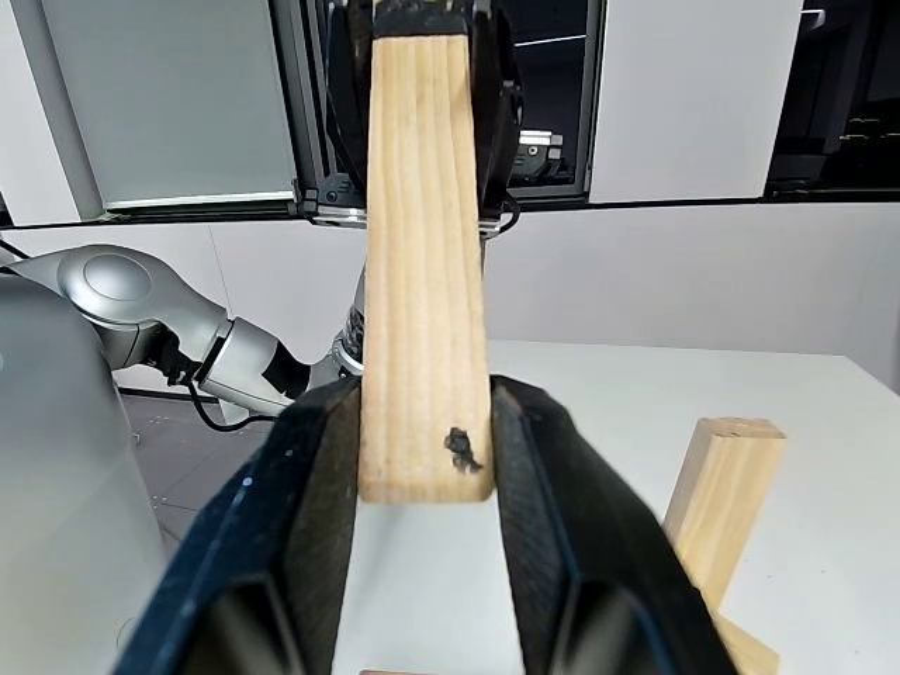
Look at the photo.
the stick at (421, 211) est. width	1 inch
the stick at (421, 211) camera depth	4 inches
